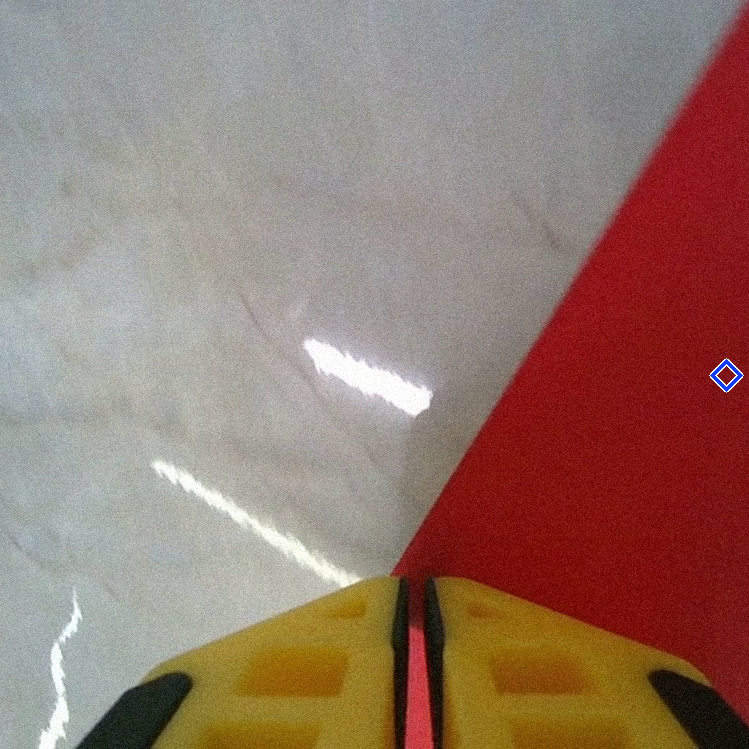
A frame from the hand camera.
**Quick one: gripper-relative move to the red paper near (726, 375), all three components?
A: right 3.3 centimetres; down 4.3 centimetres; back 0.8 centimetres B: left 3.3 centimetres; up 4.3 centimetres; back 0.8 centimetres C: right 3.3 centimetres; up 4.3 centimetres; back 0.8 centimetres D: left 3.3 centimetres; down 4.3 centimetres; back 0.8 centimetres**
C

